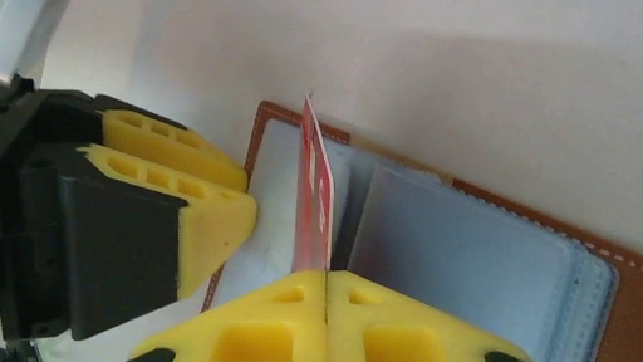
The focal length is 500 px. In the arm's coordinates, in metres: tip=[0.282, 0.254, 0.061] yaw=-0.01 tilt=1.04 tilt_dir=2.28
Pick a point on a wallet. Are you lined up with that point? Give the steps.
Wallet: at (604, 317)
Going straight down, the gripper lands at: (456, 284)
Error right in the image ≈ 0.033 m
Error up in the image ≈ -0.005 m
Image right, in the arm's axes = (cos(yaw), sin(yaw)) = (cos(-0.01), sin(-0.01)) = (1.000, -0.010)
Image up, in the arm's axes = (-sin(yaw), cos(yaw)) = (0.010, 1.000)
Move = error right * image right + error up * image up = 0.033 * (1.000, -0.010) + (-0.005) * (0.010, 1.000) = (0.033, -0.005) m
New position = tip + move = (0.282, 0.254) + (0.033, -0.005) = (0.315, 0.249) m
Length of the move = sqrt(0.033^2 + (-0.005)^2) = 0.033 m
Lined up (within 0.02 m)? 0.033 >= 0.02, so no
